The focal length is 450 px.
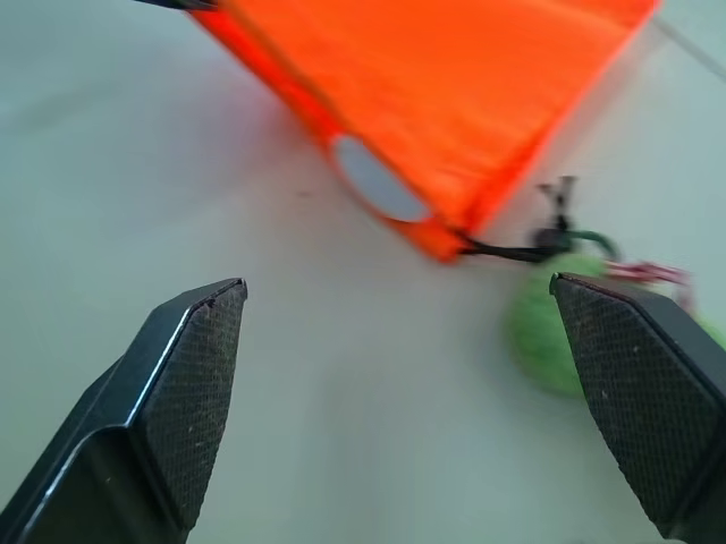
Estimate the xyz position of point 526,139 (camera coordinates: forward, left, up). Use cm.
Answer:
(16.1, -6.2, 4.7)

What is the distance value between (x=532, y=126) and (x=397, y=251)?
68mm

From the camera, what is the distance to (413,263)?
0.161 m

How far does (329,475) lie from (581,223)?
12.9cm

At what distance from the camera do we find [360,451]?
12.2 cm

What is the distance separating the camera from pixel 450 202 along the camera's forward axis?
140mm

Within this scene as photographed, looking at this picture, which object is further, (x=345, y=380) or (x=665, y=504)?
(x=345, y=380)

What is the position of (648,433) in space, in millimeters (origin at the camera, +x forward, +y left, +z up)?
(67, -44, -25)

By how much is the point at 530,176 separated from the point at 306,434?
134 mm

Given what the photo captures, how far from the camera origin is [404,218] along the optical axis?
0.483 feet

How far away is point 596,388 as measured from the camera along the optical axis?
0.268ft

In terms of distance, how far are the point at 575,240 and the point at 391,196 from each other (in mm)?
72

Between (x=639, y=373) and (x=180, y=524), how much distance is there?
0.240 ft

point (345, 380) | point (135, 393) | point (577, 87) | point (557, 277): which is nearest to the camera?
point (135, 393)

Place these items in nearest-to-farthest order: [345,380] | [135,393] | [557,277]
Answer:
[135,393], [557,277], [345,380]

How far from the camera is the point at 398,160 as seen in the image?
5.47 inches

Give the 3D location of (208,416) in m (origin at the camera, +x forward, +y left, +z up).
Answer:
(0.075, 0.025, -0.025)

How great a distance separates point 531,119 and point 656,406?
5.06 inches

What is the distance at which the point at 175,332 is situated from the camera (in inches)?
2.71

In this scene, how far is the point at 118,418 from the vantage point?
56 millimetres

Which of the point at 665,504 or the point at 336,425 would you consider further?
the point at 336,425

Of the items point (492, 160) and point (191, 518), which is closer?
point (191, 518)

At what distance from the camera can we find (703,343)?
6.4 cm
